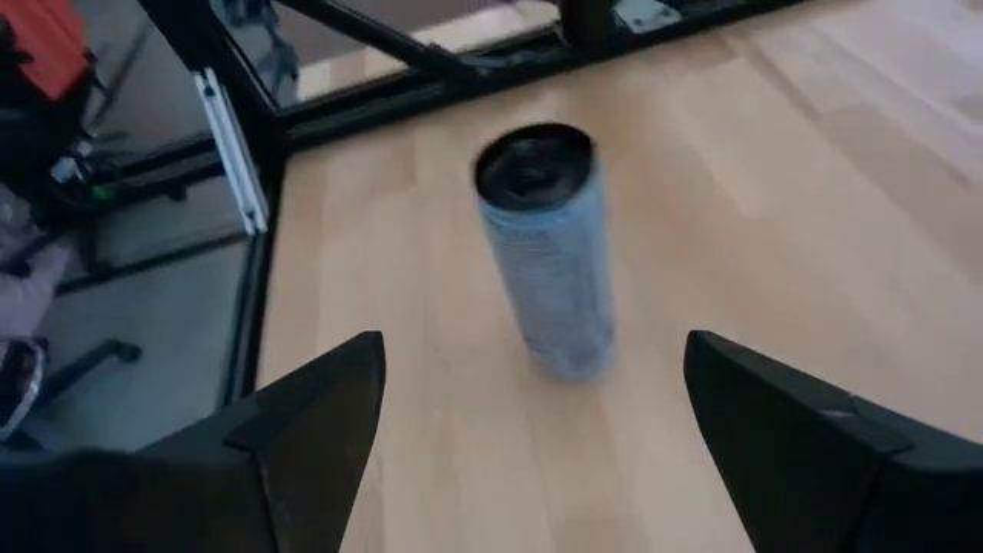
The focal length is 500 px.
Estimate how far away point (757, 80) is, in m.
0.451
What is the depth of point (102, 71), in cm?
303.8
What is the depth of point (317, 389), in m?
0.075
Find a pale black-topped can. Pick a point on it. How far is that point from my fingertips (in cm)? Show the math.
Where the fingertips would meet: pixel (536, 360), depth ≈ 10.9 cm
Pale black-topped can: pixel (538, 169), depth ≈ 22.7 cm
Ahead = object depth - fingertip depth = 22.7 - 10.9 = 11.8 cm
Right of the fingertips ≈ 1.2 cm
Down from the fingertips ≈ -6.6 cm
Total distance = √(ahead² + right² + down²) = √(11.8² + 1.2² + (-6.6)²) = 13.6 cm
